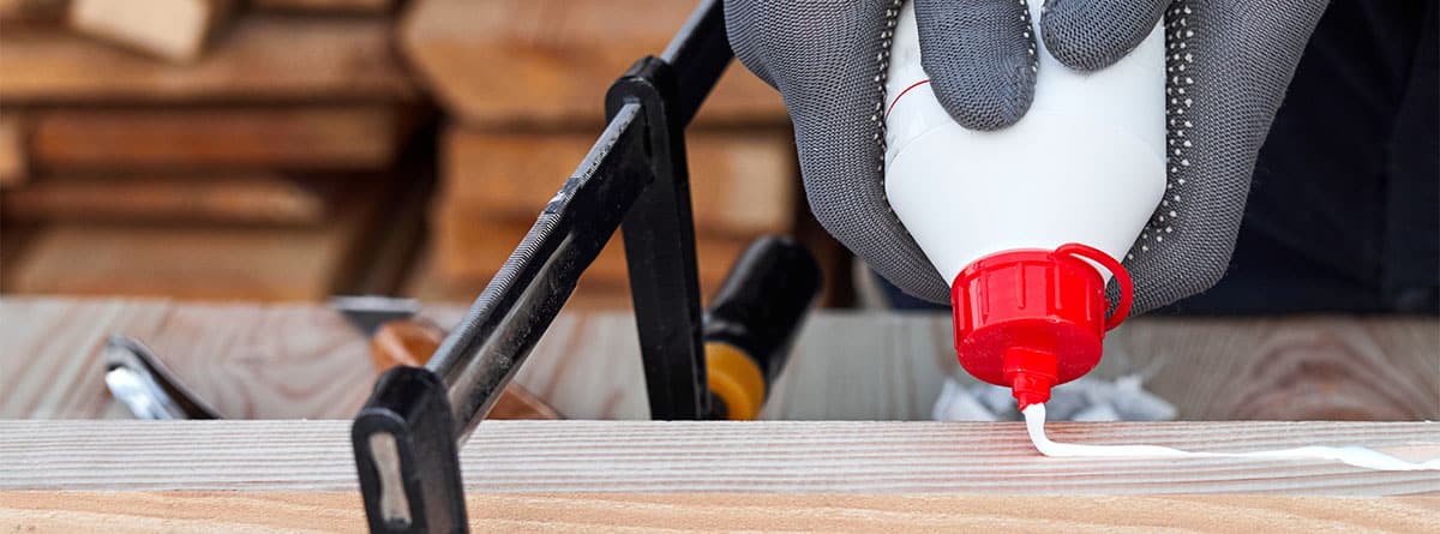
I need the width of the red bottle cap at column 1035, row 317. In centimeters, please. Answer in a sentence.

The true width of the red bottle cap at column 1035, row 317 is 3.0 cm.

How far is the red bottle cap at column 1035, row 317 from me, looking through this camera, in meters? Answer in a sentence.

The range from the camera to the red bottle cap at column 1035, row 317 is 0.450 m.

